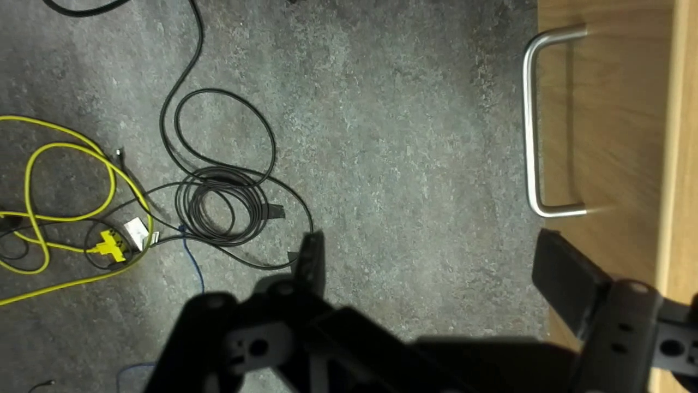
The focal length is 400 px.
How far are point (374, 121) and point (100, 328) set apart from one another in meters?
1.210

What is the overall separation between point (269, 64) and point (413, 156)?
16.63 inches

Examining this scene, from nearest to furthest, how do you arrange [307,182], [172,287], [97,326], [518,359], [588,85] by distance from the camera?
[518,359] → [588,85] → [307,182] → [172,287] → [97,326]

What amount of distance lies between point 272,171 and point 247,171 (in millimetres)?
73

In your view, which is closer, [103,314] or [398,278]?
[398,278]

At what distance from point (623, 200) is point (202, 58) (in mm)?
1009

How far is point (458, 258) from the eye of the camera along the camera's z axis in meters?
1.106

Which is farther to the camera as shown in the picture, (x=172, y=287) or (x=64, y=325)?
(x=64, y=325)

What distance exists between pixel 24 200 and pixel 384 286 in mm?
1134

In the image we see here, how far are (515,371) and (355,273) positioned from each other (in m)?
1.100

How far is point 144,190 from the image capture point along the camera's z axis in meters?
1.166

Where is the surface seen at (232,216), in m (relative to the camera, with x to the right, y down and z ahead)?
(-0.343, 0.056, 1.158)

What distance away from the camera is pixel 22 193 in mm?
1225

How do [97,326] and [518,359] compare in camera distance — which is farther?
[97,326]

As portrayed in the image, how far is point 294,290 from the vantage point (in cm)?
11.5

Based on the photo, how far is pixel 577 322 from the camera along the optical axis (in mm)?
131

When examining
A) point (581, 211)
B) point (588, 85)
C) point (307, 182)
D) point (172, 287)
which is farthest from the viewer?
point (172, 287)

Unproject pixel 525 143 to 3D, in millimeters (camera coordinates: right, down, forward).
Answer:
(109, -33, 248)

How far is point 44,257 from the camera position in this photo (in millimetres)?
1308

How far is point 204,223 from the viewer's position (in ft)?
3.866

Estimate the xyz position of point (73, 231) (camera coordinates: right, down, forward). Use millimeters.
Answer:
(-866, 108, 1254)

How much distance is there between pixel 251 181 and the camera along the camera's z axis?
3.628 ft

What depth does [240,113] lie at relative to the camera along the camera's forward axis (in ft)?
3.412
